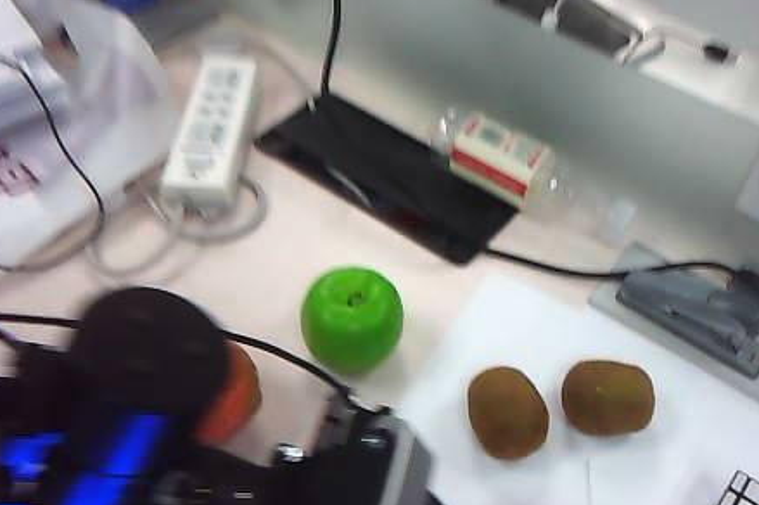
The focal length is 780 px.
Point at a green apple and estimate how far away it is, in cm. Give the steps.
Pixel: (353, 315)
Edge pixels: (351, 267), (351, 372)
Apparent span = 372 - 267 = 105 px
True span ≈ 8.1 cm
Distance = focal length × true span / apparent span = 780 × 8.1 / 105 = 60.2 cm
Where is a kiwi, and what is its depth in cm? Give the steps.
Pixel: (507, 409)
Edge pixels: (485, 370), (527, 454)
Apparent span = √((527 - 485)² + (454 - 370)²) = 94 px
True span ≈ 6.8 cm
Distance = focal length × true span / apparent span = 780 × 6.8 / 94 = 56.4 cm
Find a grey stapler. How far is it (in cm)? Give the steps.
Pixel: (718, 319)
Edge pixels: (642, 272), (756, 337)
Apparent span = √((756 - 642)² + (337 - 272)²) = 131 px
True span ≈ 10.9 cm
Distance = focal length × true span / apparent span = 780 × 10.9 / 131 = 64.9 cm
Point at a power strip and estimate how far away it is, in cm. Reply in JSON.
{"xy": [215, 128], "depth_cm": 74.3}
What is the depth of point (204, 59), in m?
0.813
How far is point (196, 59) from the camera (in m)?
0.867
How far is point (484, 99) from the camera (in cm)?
78.2
